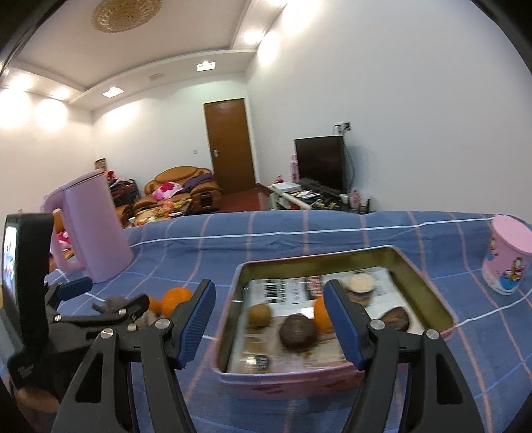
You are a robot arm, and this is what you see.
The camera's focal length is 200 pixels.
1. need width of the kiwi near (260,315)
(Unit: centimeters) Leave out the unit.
2.6
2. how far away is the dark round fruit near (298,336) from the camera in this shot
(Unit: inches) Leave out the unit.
6.4
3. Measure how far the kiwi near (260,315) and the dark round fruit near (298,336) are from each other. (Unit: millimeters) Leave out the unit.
50
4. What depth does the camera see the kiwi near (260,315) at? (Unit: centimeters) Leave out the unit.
19.9
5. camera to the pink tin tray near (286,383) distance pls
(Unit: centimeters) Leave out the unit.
10.9
